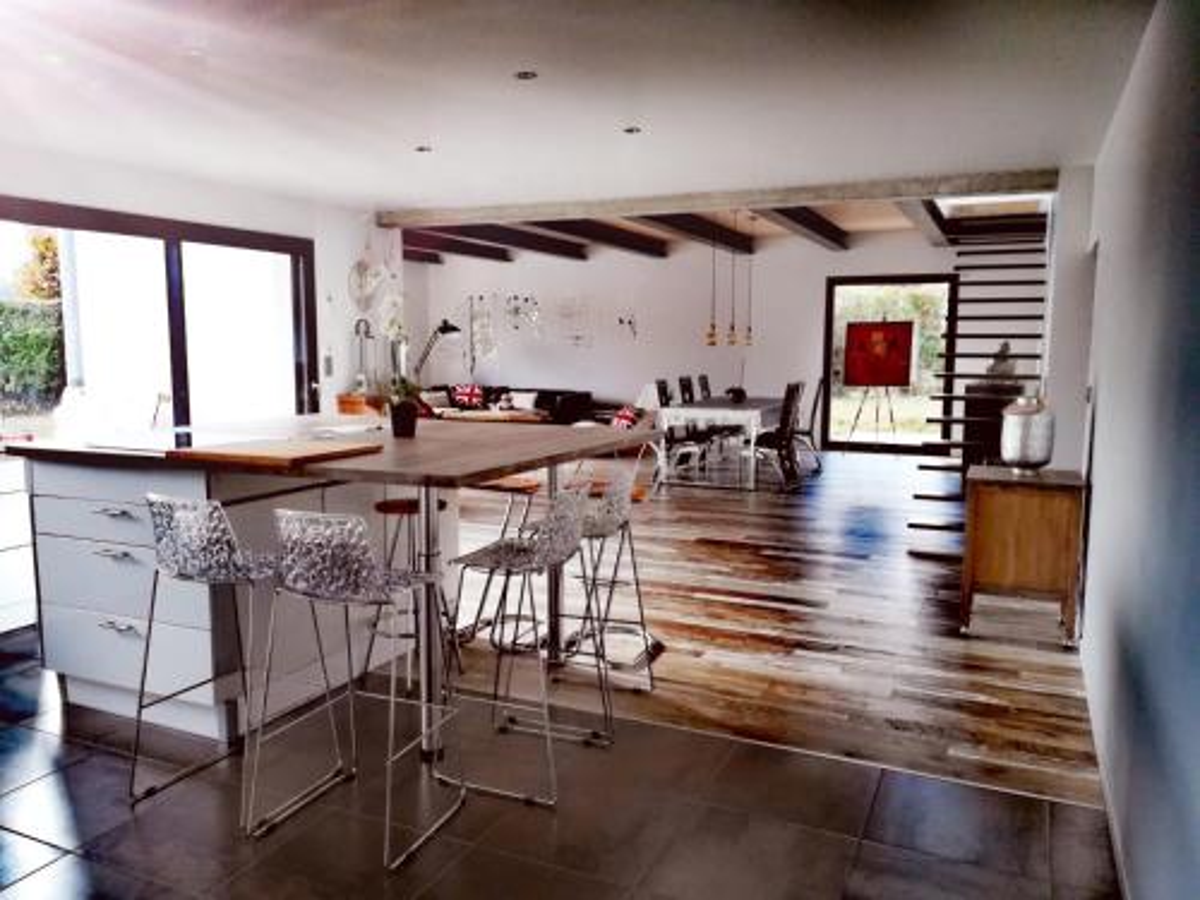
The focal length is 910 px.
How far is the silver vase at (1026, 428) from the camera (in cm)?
445.7
